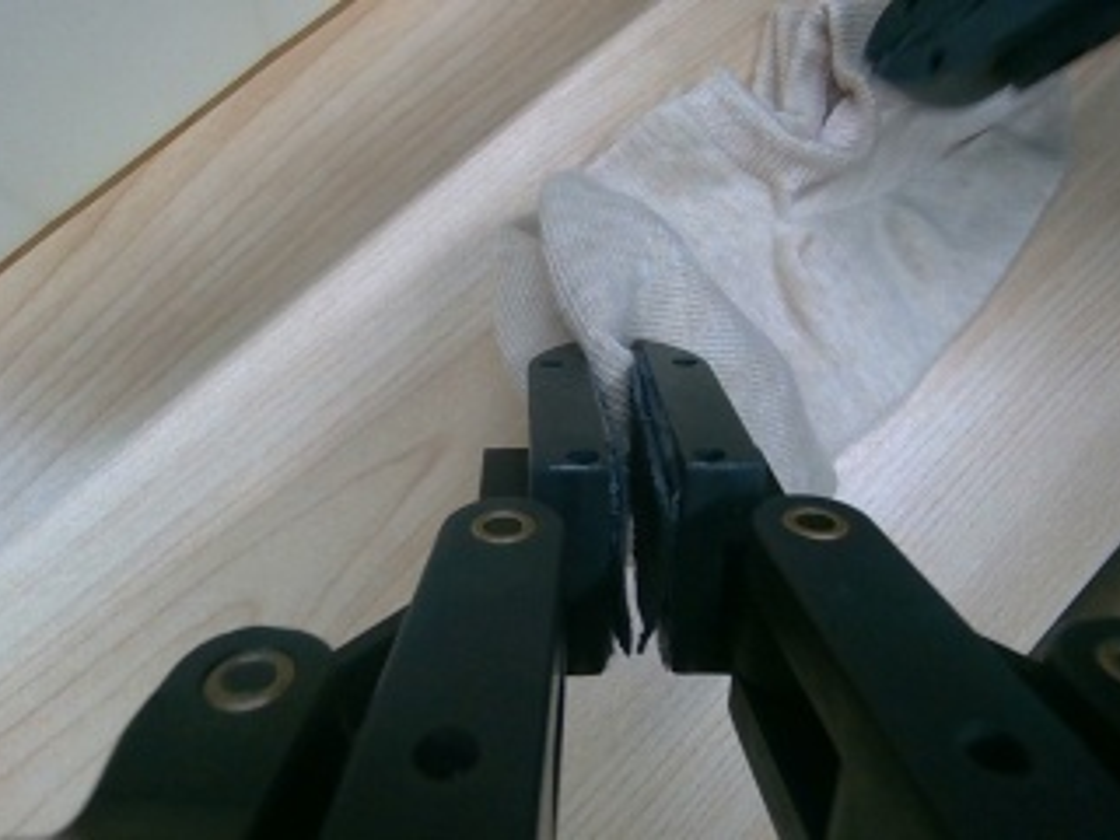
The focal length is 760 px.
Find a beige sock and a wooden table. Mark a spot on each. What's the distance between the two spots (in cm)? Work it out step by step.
Beige sock: pixel (810, 229), depth ≈ 17.2 cm
Wooden table: pixel (169, 435), depth ≈ 15.4 cm
Difference in the image plane ≈ 14.4 cm
Depth difference = 17.2 - 15.4 = 1.8 cm
Total distance = √(difference in the image plane² + depth difference²) = √(14.4² + 1.8²) = 14.5 cm
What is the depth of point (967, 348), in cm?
17.8
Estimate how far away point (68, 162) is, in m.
0.141
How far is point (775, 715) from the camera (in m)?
0.072
